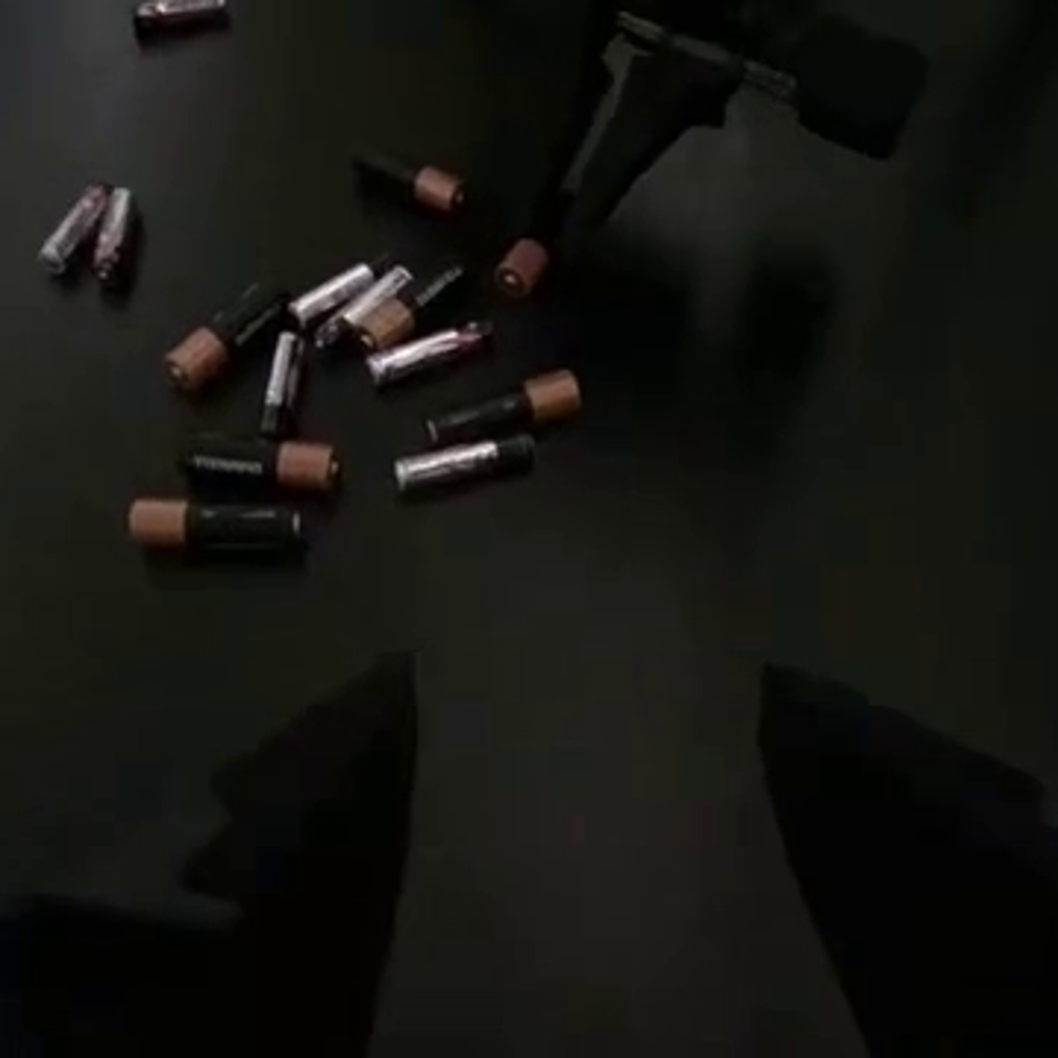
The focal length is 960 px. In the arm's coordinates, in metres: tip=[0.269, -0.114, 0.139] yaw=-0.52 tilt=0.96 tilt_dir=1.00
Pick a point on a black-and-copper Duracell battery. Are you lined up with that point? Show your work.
Black-and-copper Duracell battery: pixel (245, 321)
Where the gripper would land if lowered straight down: (503, 960)
Offset right in the image ≈ -0.088 m
Offset up in the image ≈ 0.200 m
Image right, in the arm's axes = (cos(yaw), sin(yaw)) = (cos(-0.52), sin(-0.52)) = (0.868, -0.497)
Image up, in the arm's axes = (-sin(yaw), cos(yaw)) = (0.497, 0.868)
Move = offset right × image right + offset up × image up = -0.088 × (0.868, -0.497) + 0.200 × (0.497, 0.868) = (0.023, 0.217) m
Target = tip + move = (0.269, -0.114) + (0.023, 0.217) = (0.292, 0.103) m
Length of the move = √(0.023² + 0.217²) = 0.218 m
Lined up (within 0.02 m)? 0.218 ≥ 0.02, so no
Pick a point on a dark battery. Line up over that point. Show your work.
Dark battery: pixel (239, 459)
Where the gripper would land if lowered straight down: (503, 960)
Offset right in the image ≈ -0.080 m
Offset up in the image ≈ 0.141 m
Image right, in the arm's axes = (cos(yaw), sin(yaw)) = (cos(-0.52), sin(-0.52)) = (0.868, -0.497)
Image up, in the arm's axes = (-sin(yaw), cos(yaw)) = (0.497, 0.868)
Move = offset right × image right + offset up × image up = -0.080 × (0.868, -0.497) + 0.141 × (0.497, 0.868) = (0.001, 0.162) m
Target = tip + move = (0.269, -0.114) + (0.001, 0.162) = (0.270, 0.048) m
Length of the move = √(0.001² + 0.162²) = 0.162 m
Lined up already (within 0.02 m)? 0.162 ≥ 0.02, so no
